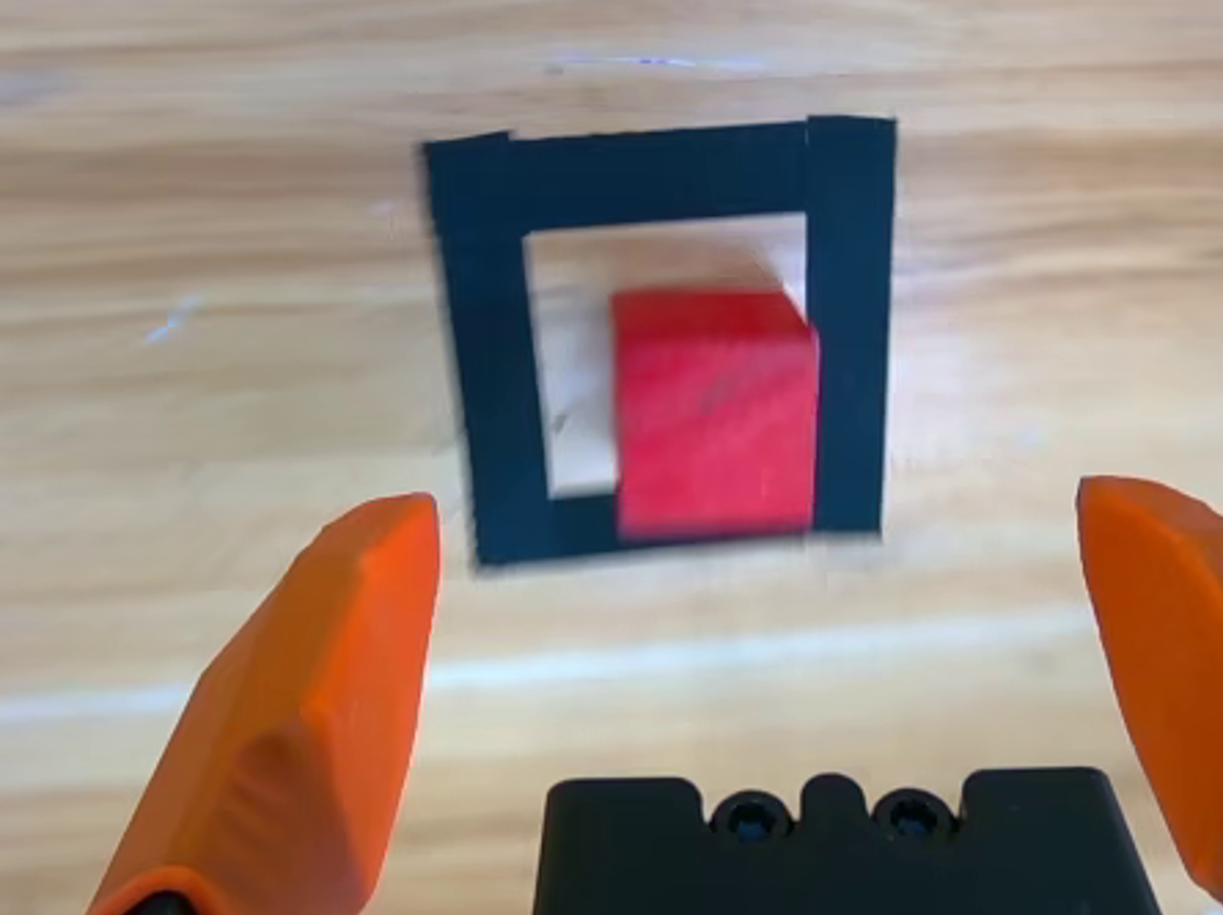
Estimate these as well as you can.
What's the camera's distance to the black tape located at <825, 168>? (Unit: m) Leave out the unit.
0.238
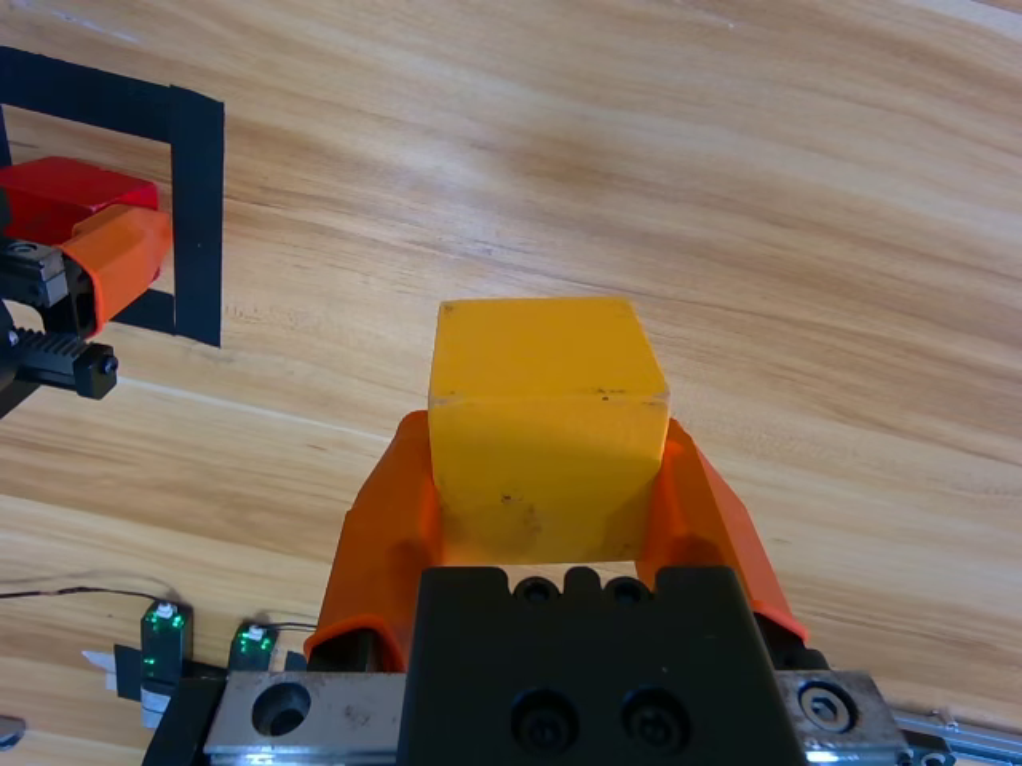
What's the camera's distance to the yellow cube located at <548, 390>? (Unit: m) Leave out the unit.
0.111
